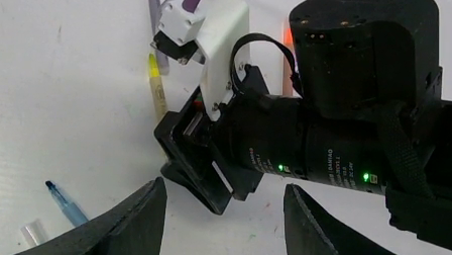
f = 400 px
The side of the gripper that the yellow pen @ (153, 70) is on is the left.
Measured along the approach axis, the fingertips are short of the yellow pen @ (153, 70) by 21.5 centimeters.
